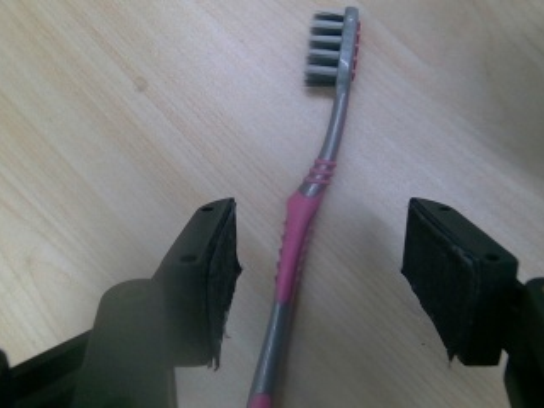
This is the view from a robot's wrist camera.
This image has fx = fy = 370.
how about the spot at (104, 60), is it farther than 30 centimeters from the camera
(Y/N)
N
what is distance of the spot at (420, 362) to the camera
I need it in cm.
It's 12.9 centimeters away.
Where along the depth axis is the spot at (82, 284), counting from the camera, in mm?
Roughly 149 millimeters from the viewpoint.
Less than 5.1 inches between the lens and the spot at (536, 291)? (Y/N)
Y
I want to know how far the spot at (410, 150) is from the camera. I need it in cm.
13.4 centimeters from the camera.
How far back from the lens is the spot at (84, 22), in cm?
I'd say 15.5 centimeters.
